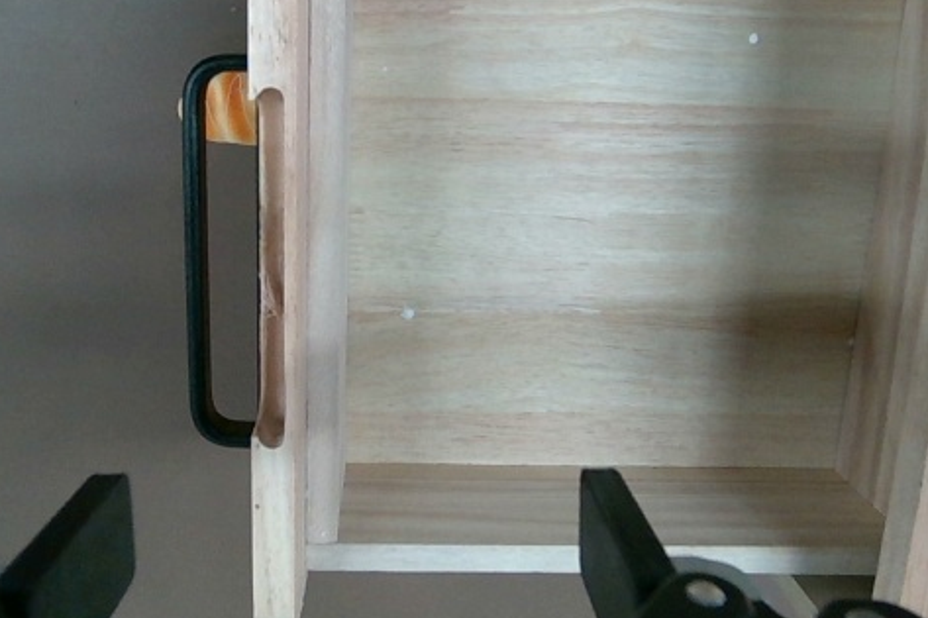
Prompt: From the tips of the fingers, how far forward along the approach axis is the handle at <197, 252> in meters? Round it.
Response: ~0.15 m

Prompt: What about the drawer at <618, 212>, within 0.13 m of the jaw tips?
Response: No

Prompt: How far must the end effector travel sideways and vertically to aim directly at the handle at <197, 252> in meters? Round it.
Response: Left 0.07 m; up 0.01 m

